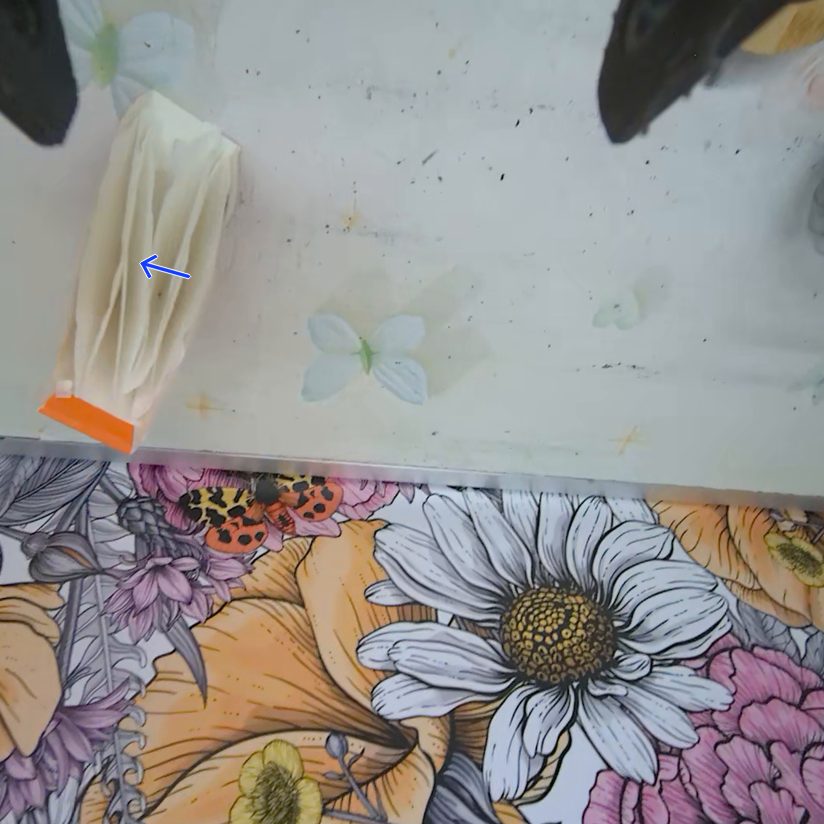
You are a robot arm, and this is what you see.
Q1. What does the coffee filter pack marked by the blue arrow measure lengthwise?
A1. Approx. 180 millimetres.

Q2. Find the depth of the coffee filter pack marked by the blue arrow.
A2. Approx. 269 millimetres.

